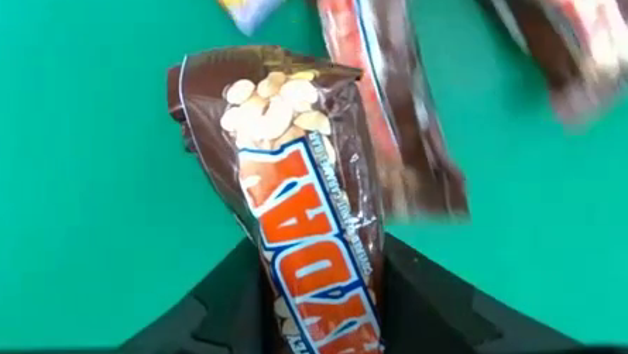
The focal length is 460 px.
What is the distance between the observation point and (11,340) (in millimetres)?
177

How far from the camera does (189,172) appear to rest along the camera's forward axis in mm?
167

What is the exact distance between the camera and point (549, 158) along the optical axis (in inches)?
6.83

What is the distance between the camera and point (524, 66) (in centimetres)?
16.6

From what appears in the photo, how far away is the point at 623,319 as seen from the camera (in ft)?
0.618

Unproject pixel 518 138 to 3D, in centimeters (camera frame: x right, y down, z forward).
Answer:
(7.2, -1.4, 17.2)

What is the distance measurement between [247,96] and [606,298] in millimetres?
174

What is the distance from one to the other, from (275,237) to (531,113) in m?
0.126

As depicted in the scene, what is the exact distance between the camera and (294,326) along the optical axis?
0.282 ft

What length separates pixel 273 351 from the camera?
0.294ft

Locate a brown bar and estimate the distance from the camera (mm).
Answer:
(305, 255), 82 mm

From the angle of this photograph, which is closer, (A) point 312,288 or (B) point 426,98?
(A) point 312,288

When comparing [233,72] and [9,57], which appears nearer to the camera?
[233,72]

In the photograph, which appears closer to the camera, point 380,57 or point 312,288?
point 312,288

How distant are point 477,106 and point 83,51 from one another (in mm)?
141

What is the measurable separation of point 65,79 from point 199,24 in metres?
0.053

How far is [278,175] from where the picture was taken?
0.078 metres

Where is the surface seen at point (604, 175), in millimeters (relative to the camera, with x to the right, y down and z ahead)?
(105, 0, 176)
